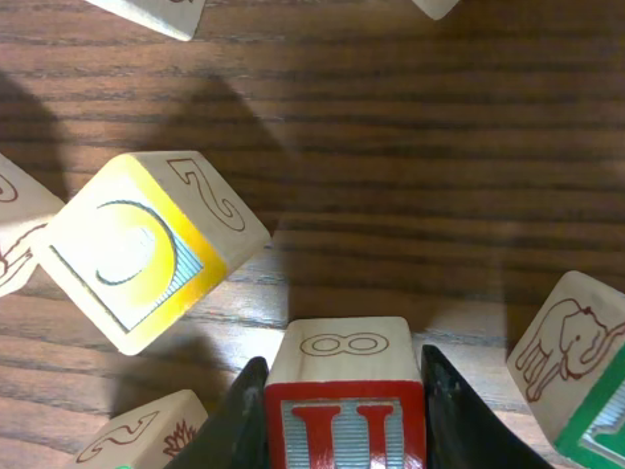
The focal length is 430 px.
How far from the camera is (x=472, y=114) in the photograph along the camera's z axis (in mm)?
95

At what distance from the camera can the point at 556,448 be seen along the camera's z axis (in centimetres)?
7.5

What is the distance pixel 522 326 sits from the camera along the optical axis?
4.03 inches

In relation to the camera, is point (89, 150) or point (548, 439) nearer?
point (548, 439)

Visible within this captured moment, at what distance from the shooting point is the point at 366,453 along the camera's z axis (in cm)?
7.6

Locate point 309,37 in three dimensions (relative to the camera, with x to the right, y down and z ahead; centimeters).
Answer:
(-0.1, -4.5, 9.7)

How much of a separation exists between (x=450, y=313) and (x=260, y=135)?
0.063 meters

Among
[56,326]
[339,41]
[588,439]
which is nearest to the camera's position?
[588,439]

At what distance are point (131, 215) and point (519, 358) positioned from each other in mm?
91

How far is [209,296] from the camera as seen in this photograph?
11.4 centimetres

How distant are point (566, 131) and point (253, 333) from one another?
0.089 m

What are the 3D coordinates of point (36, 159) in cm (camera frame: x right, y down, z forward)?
(-7.1, -1.9, 11.4)

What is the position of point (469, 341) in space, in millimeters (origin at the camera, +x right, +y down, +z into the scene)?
(39, 27, 105)

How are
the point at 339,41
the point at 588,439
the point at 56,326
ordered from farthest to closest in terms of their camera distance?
the point at 56,326
the point at 339,41
the point at 588,439

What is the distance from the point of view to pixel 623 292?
0.097 metres

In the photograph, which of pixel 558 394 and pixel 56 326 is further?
pixel 56 326

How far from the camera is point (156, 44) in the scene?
0.339 feet

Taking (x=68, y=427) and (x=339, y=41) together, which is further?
(x=68, y=427)

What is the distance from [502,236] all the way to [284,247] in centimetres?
5.3

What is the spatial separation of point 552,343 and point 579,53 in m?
0.063

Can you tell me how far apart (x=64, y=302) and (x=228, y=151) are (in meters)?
0.064

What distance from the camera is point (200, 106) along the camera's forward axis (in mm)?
105

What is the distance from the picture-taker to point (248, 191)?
0.350ft
